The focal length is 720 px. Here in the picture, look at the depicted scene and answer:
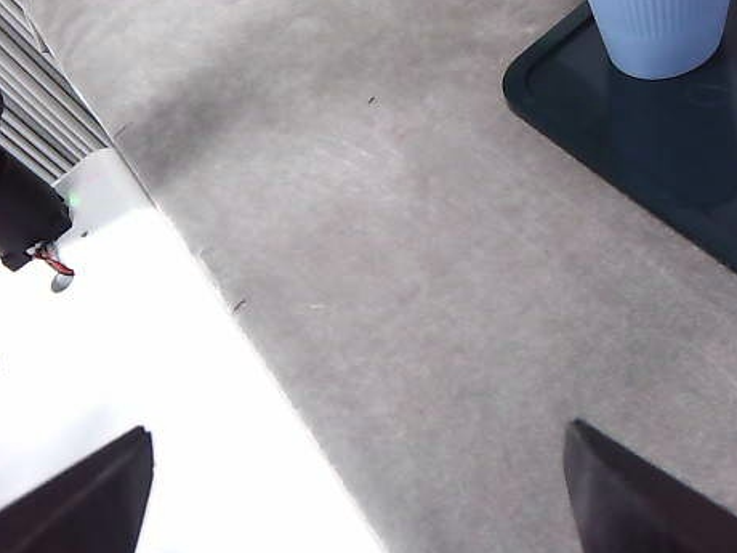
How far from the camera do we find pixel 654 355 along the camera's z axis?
1.017ft

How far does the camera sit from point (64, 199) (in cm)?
53.2

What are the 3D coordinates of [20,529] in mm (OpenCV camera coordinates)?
(-42, 30, 87)

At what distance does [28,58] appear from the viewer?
4.570 ft

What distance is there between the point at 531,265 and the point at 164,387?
0.214 m

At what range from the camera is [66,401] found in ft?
1.422

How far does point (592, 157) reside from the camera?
36.5 cm

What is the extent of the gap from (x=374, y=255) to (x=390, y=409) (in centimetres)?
9.0

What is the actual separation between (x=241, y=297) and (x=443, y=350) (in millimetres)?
132

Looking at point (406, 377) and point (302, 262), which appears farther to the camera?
point (302, 262)

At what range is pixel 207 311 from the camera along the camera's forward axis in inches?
16.68

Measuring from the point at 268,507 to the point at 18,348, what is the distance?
23.1 centimetres

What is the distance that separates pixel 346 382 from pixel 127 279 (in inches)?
7.28

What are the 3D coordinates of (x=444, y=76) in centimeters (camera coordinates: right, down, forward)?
(4.6, -12.3, 44.2)

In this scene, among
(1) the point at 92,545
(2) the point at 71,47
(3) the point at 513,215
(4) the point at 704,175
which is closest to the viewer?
(1) the point at 92,545

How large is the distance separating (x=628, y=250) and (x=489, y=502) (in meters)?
0.132

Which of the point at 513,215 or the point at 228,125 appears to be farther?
the point at 228,125

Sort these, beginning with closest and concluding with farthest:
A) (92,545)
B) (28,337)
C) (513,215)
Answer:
(92,545), (513,215), (28,337)

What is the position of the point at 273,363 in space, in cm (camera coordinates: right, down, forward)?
(-5.1, 4.7, 38.6)

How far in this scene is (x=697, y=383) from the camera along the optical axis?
0.297 meters

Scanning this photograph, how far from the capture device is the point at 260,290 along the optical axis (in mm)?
415

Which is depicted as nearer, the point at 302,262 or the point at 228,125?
the point at 302,262

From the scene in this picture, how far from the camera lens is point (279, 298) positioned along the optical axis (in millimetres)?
407
